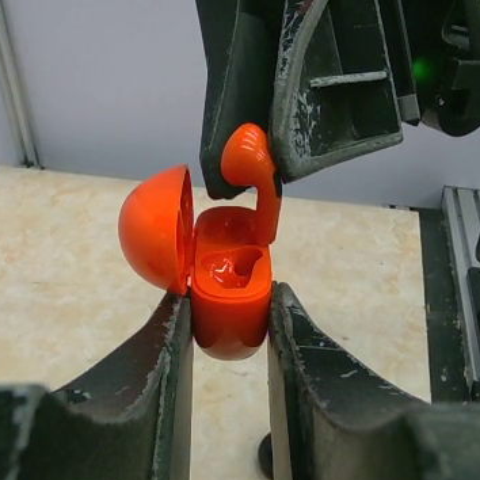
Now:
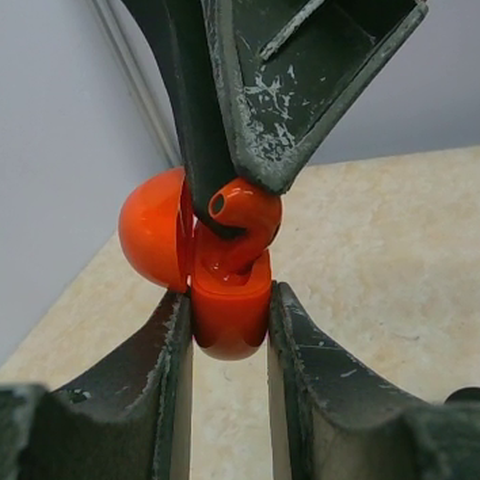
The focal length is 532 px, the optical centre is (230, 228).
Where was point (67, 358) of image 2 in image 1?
out of view
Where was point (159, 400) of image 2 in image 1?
on the gripper
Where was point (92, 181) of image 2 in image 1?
out of view
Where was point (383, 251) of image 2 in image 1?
hidden
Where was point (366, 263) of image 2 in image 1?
hidden
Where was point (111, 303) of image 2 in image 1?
out of view
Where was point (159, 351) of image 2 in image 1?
on the gripper
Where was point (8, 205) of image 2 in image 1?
out of view
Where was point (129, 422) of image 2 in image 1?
on the gripper
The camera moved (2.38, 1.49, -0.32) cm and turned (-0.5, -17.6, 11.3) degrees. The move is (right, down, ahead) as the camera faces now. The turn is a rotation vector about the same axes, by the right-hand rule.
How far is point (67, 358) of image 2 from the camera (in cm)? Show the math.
Same point in image 1: out of view, so can't triangulate
Estimated depth ≈ 66.7 cm
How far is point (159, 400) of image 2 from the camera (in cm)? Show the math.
Same point in image 1: it moves with the camera, so can't triangulate
Estimated depth ≈ 7.8 cm
